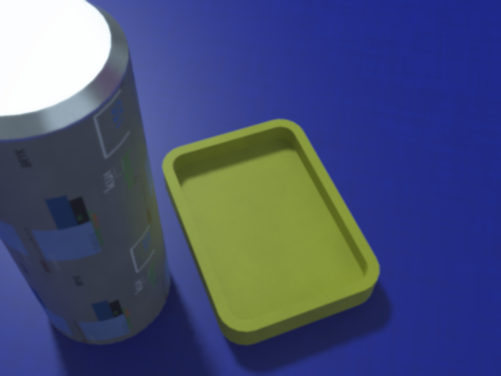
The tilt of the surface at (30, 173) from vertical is 0 deg.
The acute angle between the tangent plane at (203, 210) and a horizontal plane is 0 deg.
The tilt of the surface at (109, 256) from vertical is 0 deg.
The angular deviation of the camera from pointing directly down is 35 deg.
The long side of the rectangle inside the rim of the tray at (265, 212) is 0.088 m.
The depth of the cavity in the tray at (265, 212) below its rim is 0.009 m.
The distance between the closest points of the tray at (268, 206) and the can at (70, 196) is 0.011 m.
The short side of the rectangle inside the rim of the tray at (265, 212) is 0.060 m.
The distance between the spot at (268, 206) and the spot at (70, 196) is 0.132 m.
